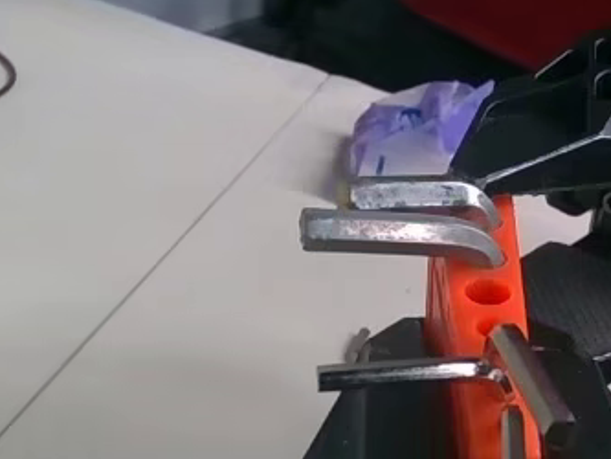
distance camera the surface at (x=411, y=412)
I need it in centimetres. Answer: 7.1
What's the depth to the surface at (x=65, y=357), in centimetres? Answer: 29.6
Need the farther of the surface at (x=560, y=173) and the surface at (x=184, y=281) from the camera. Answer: surface at (x=184, y=281)
